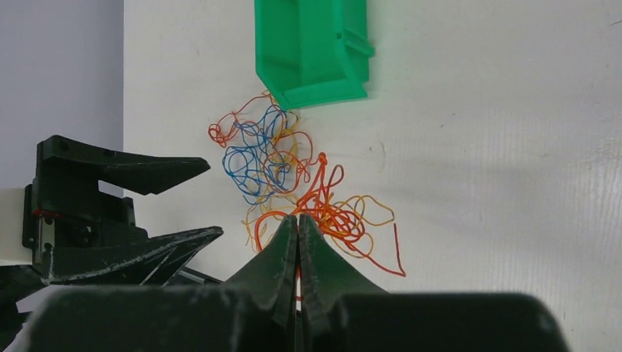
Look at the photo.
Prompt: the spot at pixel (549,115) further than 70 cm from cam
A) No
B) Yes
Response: A

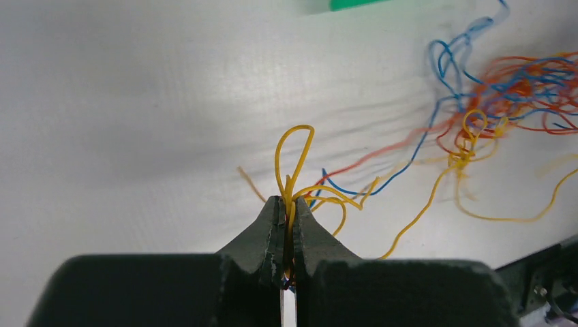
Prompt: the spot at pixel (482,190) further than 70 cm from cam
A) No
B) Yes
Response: A

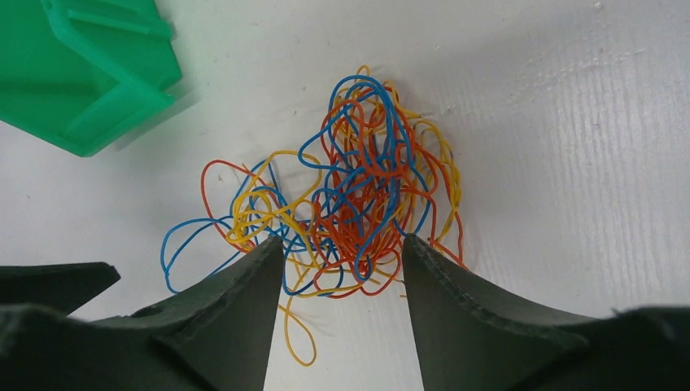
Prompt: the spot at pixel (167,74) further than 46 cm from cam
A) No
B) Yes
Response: A

